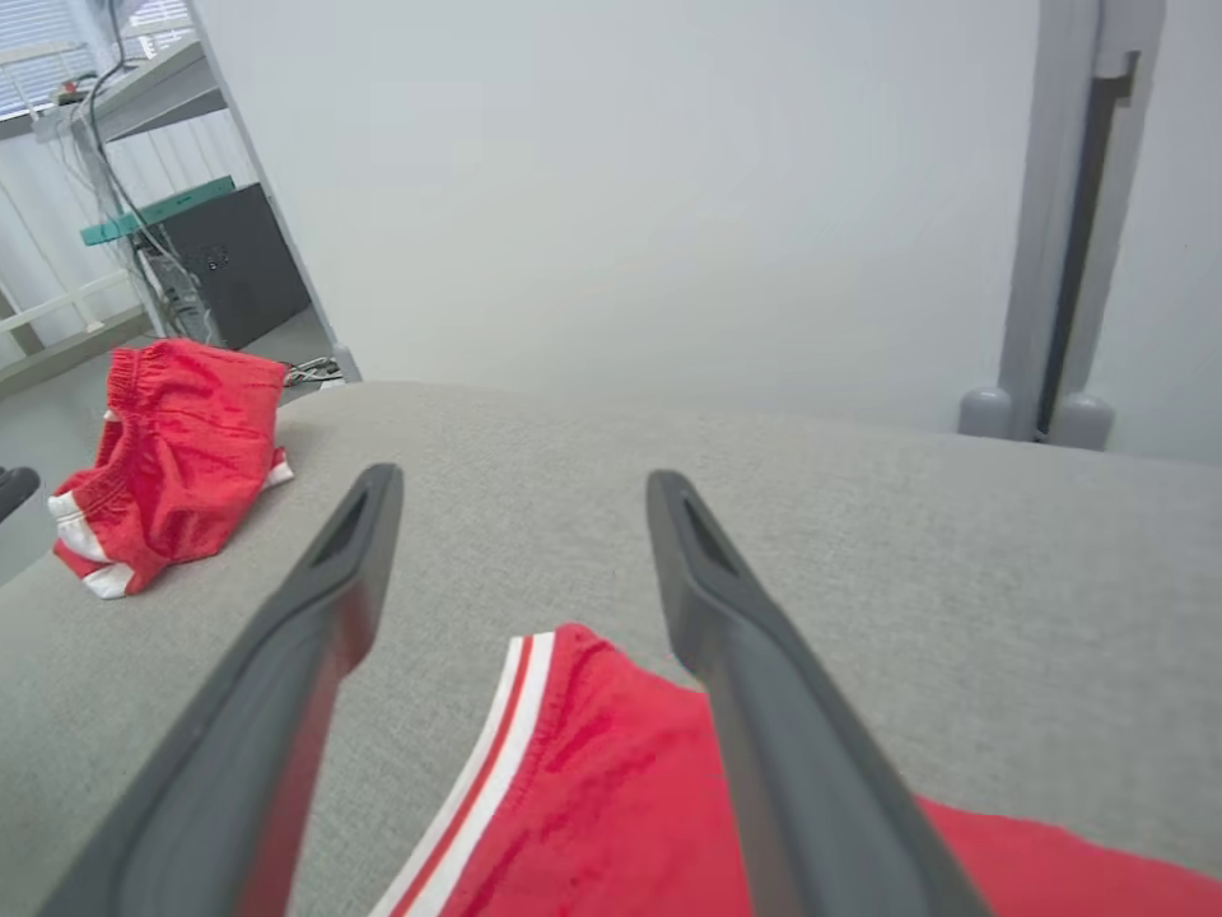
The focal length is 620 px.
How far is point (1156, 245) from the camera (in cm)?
42.7
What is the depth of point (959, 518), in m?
0.27
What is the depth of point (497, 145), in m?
0.71
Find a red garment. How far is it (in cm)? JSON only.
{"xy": [145, 511], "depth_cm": 38.1}
